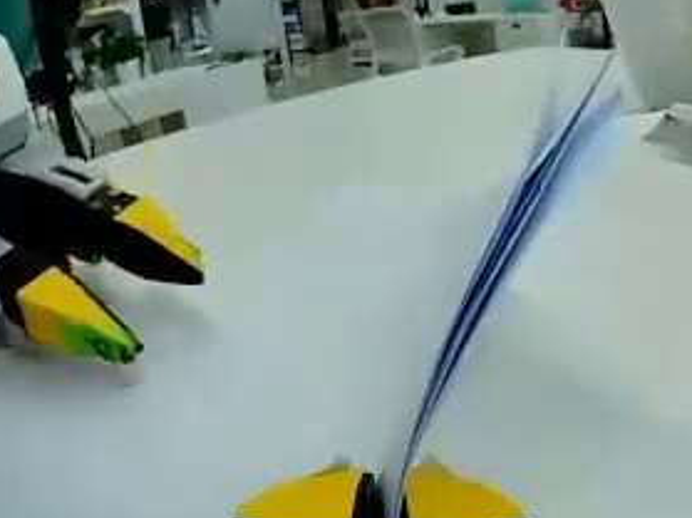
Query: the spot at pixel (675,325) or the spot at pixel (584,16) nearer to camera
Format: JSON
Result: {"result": "spot at pixel (675,325)"}
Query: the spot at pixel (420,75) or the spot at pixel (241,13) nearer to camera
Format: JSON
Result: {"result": "spot at pixel (420,75)"}
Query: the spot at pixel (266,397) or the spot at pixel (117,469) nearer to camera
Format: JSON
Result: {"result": "spot at pixel (117,469)"}
